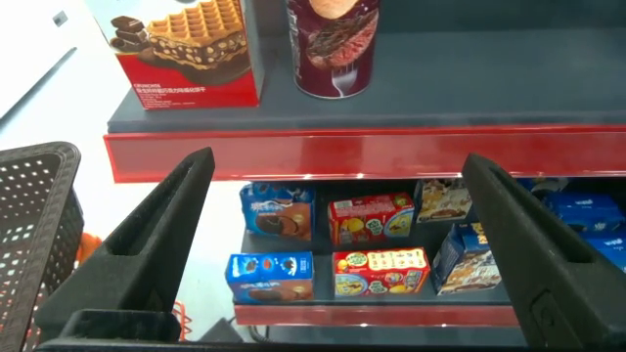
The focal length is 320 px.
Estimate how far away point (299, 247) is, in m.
0.60
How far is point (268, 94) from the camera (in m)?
0.26
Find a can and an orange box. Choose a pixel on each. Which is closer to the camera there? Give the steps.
Can: pixel (334, 24), depth ≈ 21.1 cm
Orange box: pixel (373, 272), depth ≈ 48.1 cm
Comparison: 21.1 < 48.1
Closer to the camera: can
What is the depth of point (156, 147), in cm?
24.5
